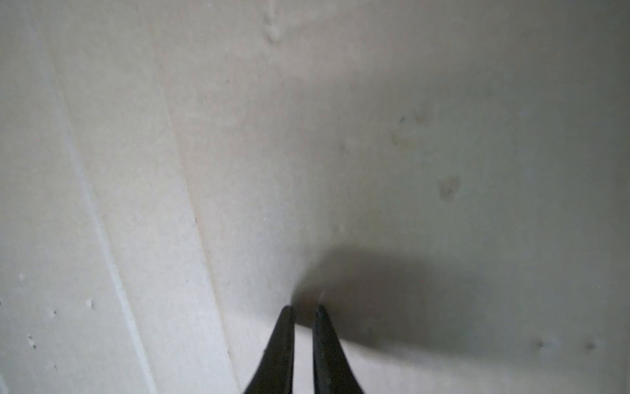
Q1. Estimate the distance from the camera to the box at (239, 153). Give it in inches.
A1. 3.5 inches

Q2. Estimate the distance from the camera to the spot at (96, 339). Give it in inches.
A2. 5.2 inches

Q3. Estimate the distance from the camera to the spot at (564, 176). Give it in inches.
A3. 2.6 inches

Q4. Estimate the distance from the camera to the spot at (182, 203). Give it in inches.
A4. 3.9 inches

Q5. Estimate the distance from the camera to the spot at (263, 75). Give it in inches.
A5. 3.2 inches

